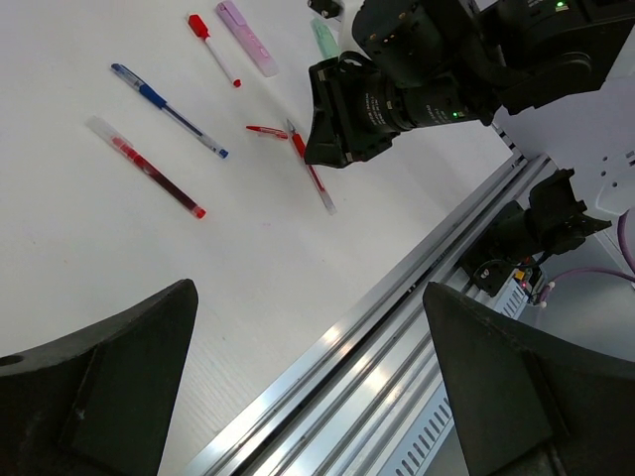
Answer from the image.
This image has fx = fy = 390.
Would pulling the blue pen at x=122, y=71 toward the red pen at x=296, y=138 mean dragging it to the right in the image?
yes
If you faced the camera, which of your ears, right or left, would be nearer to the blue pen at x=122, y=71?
right
